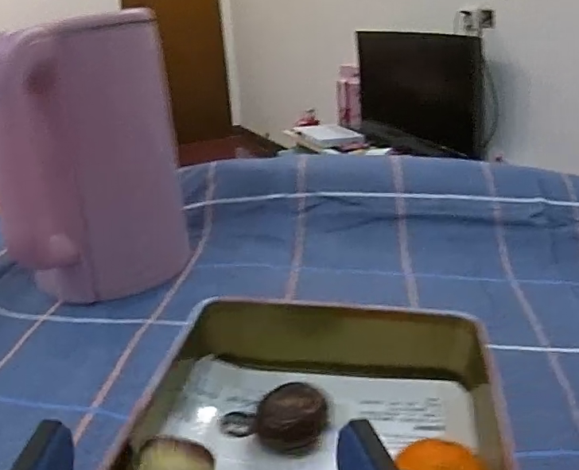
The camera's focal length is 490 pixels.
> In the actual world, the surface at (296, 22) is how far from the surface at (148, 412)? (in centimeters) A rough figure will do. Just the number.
321
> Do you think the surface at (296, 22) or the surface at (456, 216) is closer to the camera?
surface at (456, 216)
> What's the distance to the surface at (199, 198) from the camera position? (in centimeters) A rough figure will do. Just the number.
47
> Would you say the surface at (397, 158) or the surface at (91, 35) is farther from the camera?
surface at (397, 158)
